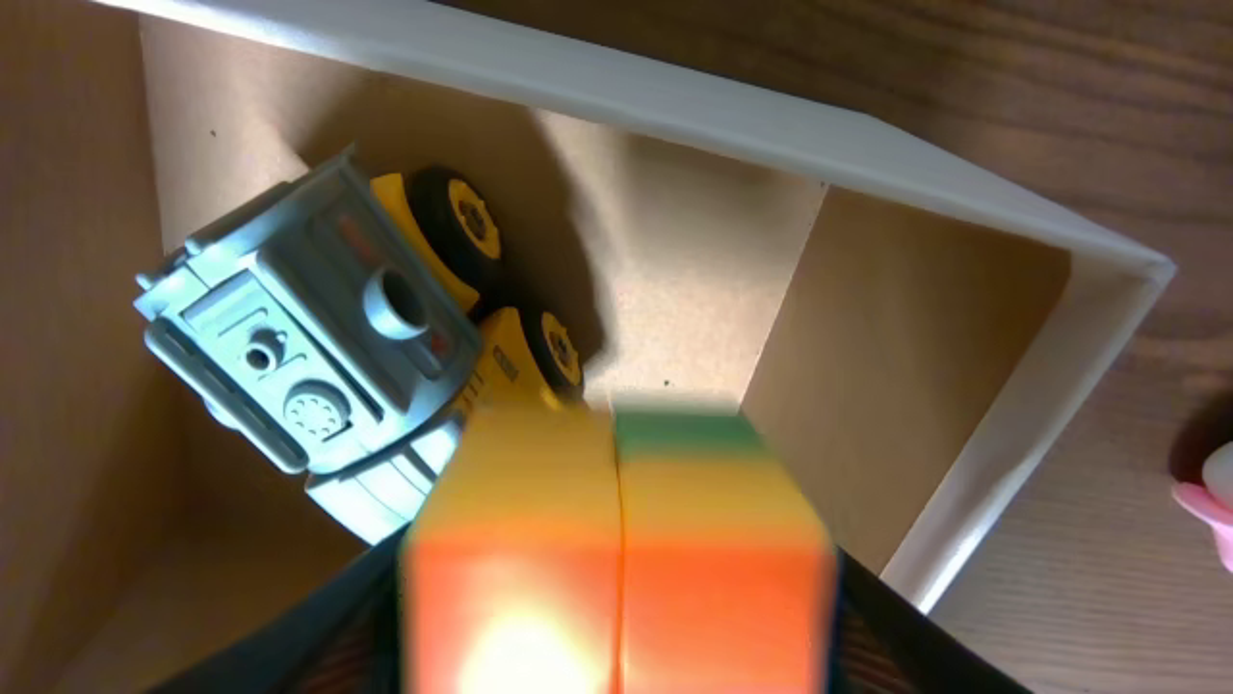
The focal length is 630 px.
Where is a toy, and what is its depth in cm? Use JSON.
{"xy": [343, 326], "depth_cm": 11.9}
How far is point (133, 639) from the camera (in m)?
0.180
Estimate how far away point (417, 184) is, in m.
0.153
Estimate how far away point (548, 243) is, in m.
0.181
